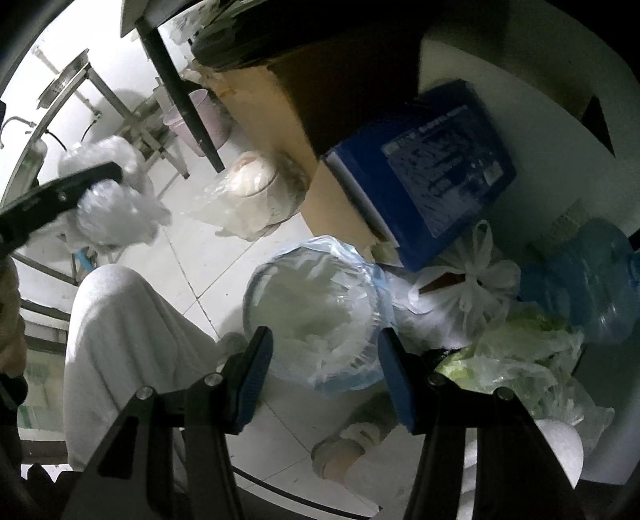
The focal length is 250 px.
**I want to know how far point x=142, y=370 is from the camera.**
200 mm

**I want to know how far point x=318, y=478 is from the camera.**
496 mm

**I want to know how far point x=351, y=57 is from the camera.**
335 mm

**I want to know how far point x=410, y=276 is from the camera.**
372 mm

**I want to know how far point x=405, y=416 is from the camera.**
68 mm

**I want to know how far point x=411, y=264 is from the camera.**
287 mm

